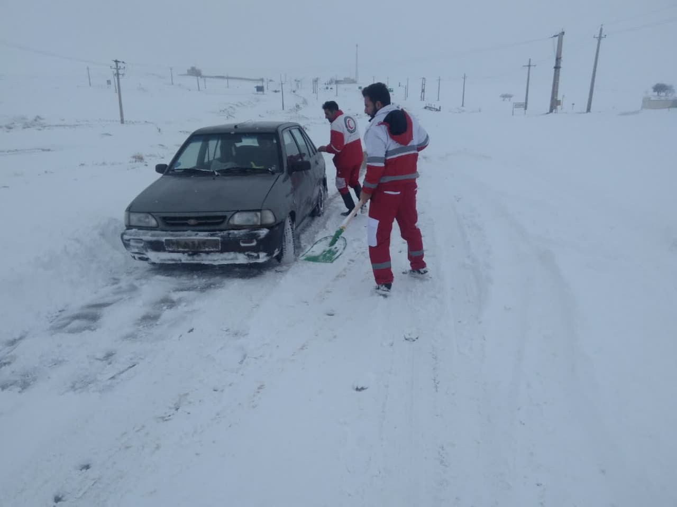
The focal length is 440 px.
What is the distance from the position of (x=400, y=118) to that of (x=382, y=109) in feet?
1.03

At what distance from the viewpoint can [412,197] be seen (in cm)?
448

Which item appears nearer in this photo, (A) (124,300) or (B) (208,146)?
(A) (124,300)

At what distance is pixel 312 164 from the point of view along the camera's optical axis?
22.8 feet

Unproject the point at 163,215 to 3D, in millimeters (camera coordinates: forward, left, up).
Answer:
(4707, 1853, 404)

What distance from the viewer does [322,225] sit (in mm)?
6930

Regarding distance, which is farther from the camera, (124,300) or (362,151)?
(362,151)

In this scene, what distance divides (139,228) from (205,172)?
1.20m

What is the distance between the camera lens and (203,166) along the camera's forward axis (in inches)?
227

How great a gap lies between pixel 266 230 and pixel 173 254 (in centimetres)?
101

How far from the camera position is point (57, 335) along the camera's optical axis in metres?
3.82

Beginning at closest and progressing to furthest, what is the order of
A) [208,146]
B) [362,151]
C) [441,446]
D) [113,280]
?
[441,446]
[113,280]
[208,146]
[362,151]

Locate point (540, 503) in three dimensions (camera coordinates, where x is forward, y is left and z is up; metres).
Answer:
(2.16, -0.98, -1.22)

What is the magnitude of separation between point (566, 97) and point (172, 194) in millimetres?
90213

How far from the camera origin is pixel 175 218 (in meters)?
4.72

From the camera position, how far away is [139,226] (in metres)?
4.77

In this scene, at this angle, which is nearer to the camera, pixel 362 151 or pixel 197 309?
pixel 197 309

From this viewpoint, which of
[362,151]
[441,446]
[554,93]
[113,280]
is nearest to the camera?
[441,446]

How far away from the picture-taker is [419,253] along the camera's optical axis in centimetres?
465

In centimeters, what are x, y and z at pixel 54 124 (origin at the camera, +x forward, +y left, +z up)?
(3145, 2014, 914)

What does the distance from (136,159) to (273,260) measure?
376 inches

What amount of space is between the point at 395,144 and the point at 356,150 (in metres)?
2.78

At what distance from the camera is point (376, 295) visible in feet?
14.5
